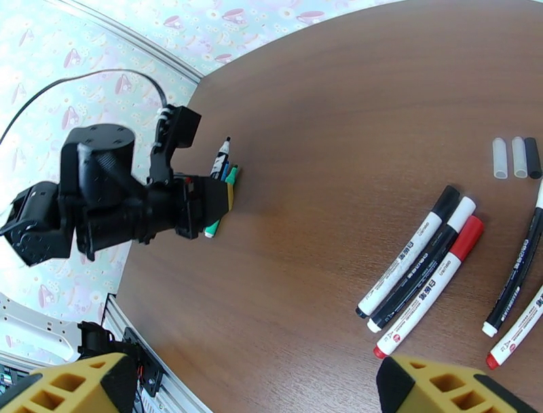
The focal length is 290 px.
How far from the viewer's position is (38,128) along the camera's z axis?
0.527m

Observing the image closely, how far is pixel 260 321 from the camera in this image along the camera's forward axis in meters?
0.326

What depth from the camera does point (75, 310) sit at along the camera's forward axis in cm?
65.1

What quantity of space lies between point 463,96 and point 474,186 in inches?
4.45

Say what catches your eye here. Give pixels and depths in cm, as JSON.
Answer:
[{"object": "black cap", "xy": [445, 202], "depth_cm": 21.1}, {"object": "red cap", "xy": [471, 240], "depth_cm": 18.5}, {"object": "white cap", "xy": [464, 207], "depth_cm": 19.5}]

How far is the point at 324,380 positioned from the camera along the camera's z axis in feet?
0.809

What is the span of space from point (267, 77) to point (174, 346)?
52.2 cm

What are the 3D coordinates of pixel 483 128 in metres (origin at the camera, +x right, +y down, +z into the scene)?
(0.220, -0.100, 0.204)

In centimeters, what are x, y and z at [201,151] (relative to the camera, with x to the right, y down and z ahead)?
(-13.2, -16.1, 57.9)

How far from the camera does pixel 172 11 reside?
542mm

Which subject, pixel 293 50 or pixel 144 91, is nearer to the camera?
pixel 293 50

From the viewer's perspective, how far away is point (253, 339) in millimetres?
325

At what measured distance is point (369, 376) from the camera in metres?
0.219

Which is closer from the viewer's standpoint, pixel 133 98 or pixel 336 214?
pixel 336 214

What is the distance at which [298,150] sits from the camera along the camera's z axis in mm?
376

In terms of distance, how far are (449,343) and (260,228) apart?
0.270 m

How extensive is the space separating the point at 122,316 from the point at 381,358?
603mm

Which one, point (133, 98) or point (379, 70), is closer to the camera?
point (379, 70)
